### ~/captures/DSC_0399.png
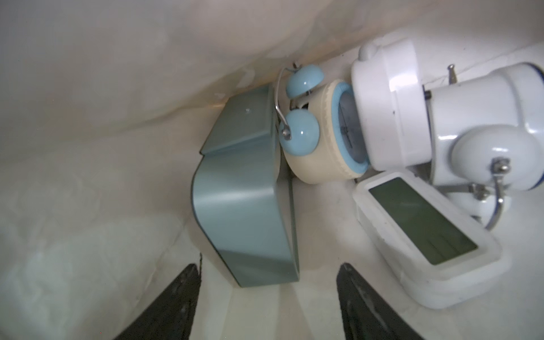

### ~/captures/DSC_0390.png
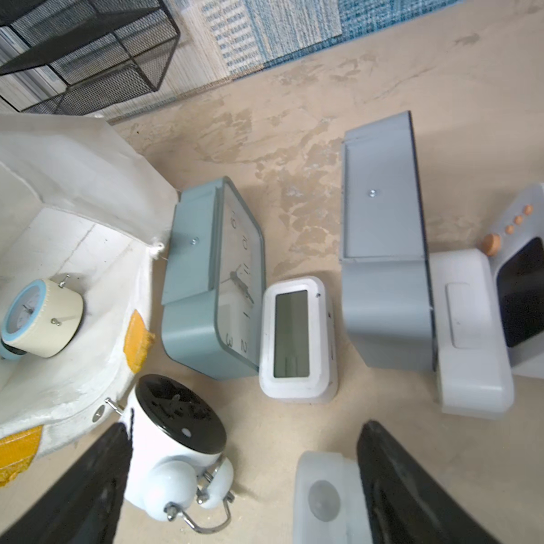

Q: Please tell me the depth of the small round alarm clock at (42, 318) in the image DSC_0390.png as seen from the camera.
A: 14.1 inches
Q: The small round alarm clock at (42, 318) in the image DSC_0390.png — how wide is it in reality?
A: 3.6 inches
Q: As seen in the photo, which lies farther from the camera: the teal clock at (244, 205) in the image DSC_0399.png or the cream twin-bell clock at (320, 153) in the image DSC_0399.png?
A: the cream twin-bell clock
